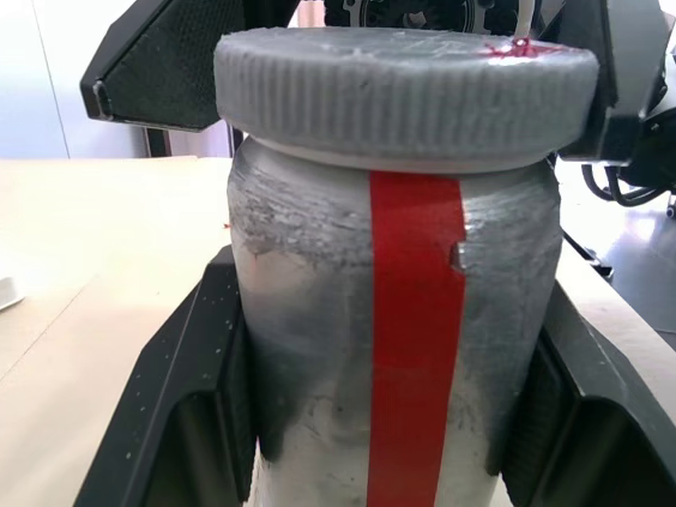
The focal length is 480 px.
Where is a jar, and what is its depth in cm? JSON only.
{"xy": [398, 326], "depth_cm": 5.6}
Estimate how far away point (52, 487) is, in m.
0.209
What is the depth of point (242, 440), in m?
0.066
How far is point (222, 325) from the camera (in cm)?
6.5
